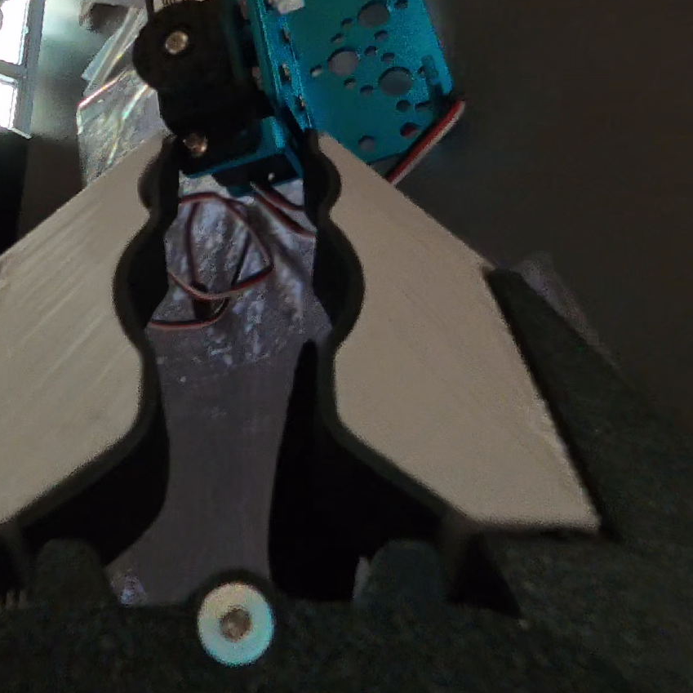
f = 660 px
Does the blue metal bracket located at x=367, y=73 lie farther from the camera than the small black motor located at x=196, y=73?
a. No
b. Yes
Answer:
b.
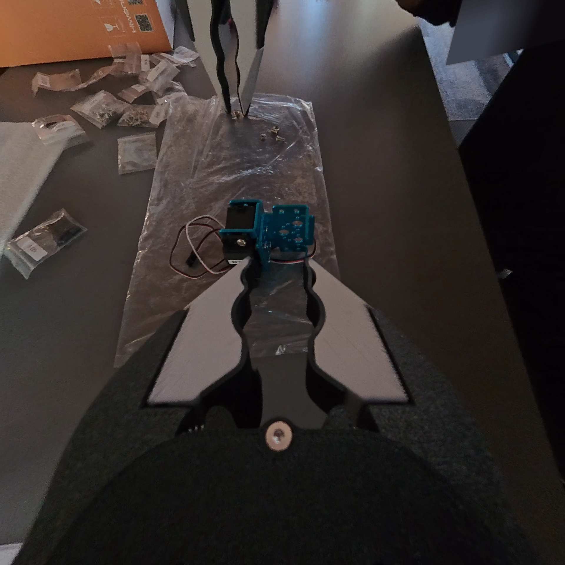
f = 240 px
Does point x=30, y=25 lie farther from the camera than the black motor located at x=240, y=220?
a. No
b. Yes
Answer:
b.
